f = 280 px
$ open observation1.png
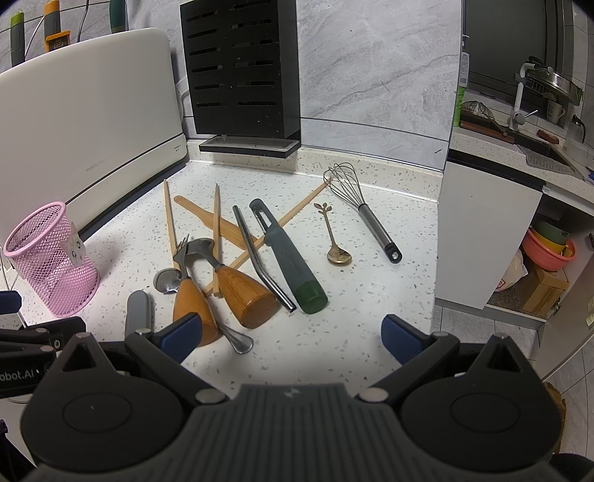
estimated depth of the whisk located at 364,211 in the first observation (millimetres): 309
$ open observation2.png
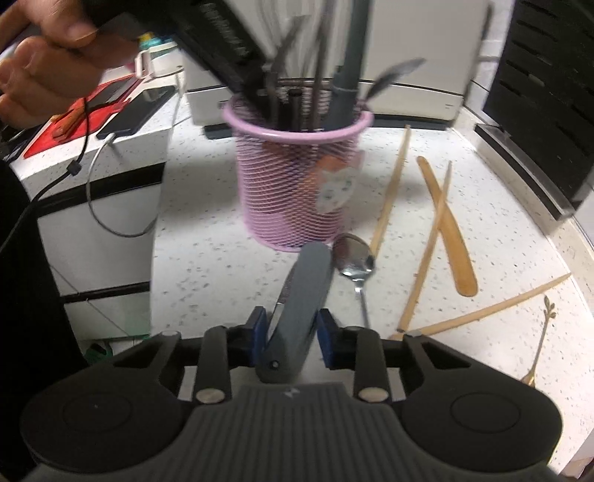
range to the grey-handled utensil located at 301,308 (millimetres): 157
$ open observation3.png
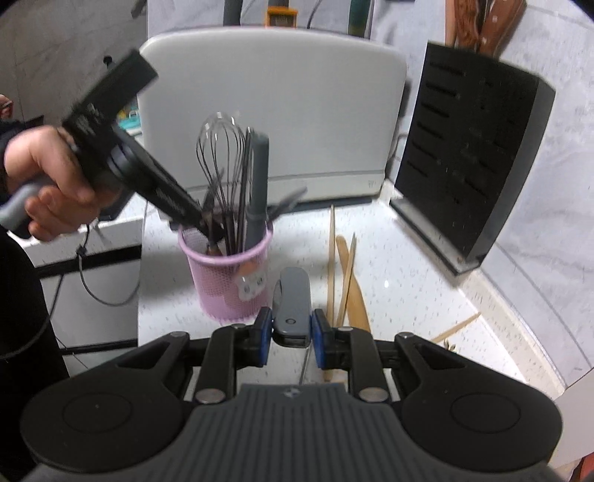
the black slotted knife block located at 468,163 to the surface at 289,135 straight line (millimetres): 231
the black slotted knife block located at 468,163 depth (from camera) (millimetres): 251
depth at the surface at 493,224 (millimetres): 253
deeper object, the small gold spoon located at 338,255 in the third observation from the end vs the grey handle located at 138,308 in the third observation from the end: small gold spoon
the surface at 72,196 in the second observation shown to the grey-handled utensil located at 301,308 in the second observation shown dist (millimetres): 434
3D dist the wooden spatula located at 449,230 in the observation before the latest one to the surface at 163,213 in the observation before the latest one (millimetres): 255
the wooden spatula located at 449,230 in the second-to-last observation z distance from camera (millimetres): 221
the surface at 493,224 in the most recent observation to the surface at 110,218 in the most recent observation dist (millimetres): 558
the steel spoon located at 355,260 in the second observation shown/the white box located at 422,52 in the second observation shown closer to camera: steel spoon
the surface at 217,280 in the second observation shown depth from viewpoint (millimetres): 187
